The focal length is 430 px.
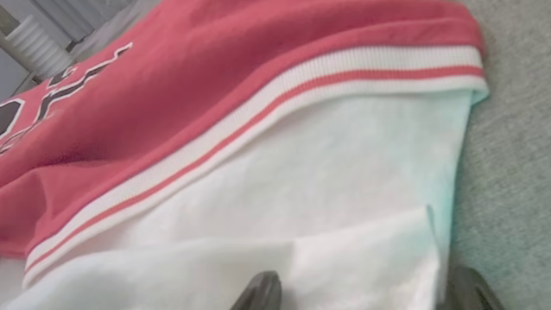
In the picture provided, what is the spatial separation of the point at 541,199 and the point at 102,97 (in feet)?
0.486

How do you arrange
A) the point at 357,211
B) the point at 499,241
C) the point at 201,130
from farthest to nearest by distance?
the point at 201,130 → the point at 357,211 → the point at 499,241

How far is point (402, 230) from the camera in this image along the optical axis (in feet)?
0.307

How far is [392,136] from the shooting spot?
0.112 meters

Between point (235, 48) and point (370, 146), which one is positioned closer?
point (370, 146)

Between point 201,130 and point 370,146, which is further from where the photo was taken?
point 201,130

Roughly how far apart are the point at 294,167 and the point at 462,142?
0.151 ft

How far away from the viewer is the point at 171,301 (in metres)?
0.113

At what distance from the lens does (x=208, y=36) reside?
150mm

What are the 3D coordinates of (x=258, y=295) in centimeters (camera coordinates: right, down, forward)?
(-0.4, 3.1, 9.4)

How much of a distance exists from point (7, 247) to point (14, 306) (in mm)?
64

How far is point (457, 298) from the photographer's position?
0.081 metres

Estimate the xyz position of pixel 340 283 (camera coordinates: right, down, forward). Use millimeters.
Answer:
(15, 29, 95)

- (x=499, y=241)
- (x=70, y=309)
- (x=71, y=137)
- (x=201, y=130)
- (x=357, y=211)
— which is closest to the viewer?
(x=499, y=241)

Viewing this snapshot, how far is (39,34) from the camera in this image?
10.689ft

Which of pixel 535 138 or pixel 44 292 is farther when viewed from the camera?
pixel 44 292

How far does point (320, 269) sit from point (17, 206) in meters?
0.141

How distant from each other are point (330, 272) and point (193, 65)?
0.086 meters

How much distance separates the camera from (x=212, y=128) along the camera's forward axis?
0.148 meters

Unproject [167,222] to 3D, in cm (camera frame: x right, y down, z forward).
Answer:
(-3.2, 2.1, 13.6)

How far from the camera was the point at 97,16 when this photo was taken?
12.791 ft

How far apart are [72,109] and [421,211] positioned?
137 millimetres

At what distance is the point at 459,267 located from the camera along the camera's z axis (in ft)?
0.285
